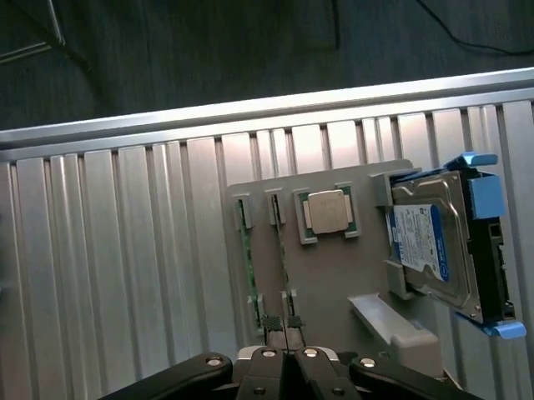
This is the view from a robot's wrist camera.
[request] If a finger tracing straight across the picture must touch the hard drive at x=444, y=225 before the square silver processor chip at x=327, y=208, does it start from the right or left? Answer in JSON.
[reply] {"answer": "right"}
[request] Trimming the picture from its right side, which would disappear sooner: the square silver processor chip at x=327, y=208 or the hard drive at x=444, y=225? Answer in JSON.
[reply] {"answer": "the hard drive"}
[request] Dragging both straight at the camera, does the hard drive at x=444, y=225 reach it after the square silver processor chip at x=327, y=208? Answer in JSON.
[reply] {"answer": "no"}
